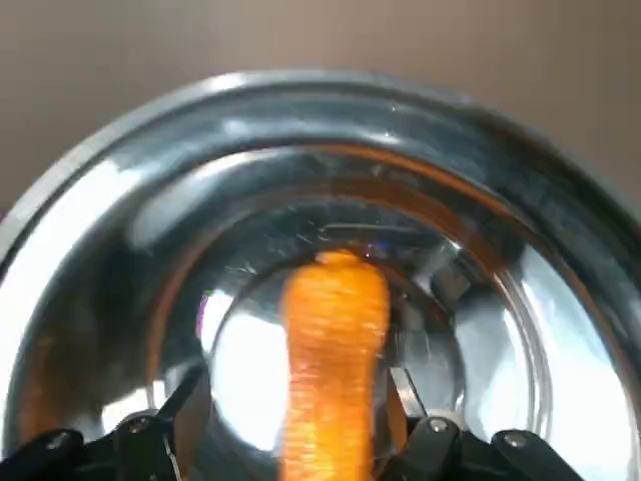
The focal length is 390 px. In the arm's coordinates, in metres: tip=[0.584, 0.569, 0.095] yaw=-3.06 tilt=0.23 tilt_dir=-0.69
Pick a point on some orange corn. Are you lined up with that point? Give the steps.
Orange corn: at (336, 342)
Where the gripper would land: (306, 369)
Error right in the picture ≈ 0.013 m
Error up in the picture ≈ 0.012 m
Picture right, in the arm's axes = (cos(yaw), sin(yaw)) = (cos(-3.06), sin(-3.06)) = (-0.997, -0.082)
Picture up, in the arm's axes = (-sin(yaw), cos(yaw)) = (0.082, -0.997)
Move = error right * picture right + error up * picture up = 0.013 * (-0.997, -0.082) + 0.012 * (0.082, -0.997) = (-0.012, -0.013) m
Goal = tip + move = (0.584, 0.569) + (-0.012, -0.013) = (0.572, 0.556) m
Length of the move = sqrt((-0.012)^2 + (-0.013)^2) = 0.018 m
Lined up (within 0.02 m)? 0.018 < 0.02, so yes
